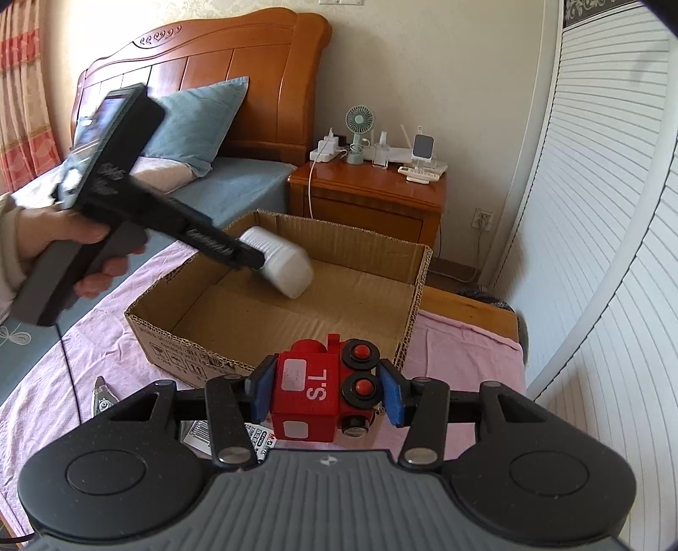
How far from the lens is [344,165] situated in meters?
1.01

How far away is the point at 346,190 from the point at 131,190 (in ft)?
2.60

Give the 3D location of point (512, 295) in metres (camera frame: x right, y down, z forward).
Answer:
(0.646, 0.013, 0.996)

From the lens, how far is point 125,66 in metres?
1.08

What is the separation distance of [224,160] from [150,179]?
38.4 cm

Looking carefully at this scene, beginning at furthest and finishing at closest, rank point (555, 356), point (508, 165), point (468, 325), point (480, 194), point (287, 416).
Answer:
point (480, 194) → point (508, 165) → point (555, 356) → point (468, 325) → point (287, 416)

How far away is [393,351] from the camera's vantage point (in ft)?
1.04

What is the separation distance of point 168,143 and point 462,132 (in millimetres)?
1054

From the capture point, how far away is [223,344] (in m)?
0.32

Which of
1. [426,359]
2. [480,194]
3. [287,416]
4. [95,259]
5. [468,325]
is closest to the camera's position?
[287,416]

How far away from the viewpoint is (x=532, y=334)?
2.410ft

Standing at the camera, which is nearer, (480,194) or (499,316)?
(499,316)

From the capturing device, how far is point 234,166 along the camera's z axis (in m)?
1.02

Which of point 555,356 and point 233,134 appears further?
point 233,134

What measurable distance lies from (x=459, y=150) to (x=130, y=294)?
1157mm

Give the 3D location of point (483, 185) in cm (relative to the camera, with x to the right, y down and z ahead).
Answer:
(60.2, -42.0, 109.6)

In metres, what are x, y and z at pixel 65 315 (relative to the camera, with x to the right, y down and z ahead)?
(-0.509, 0.045, 0.445)

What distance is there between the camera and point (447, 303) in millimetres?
408

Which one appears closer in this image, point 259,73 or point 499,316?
point 499,316

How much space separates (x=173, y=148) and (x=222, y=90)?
29.0cm

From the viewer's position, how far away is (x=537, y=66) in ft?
2.38

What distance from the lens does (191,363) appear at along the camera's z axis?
0.825 ft

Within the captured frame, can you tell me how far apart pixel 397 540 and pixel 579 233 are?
790 mm
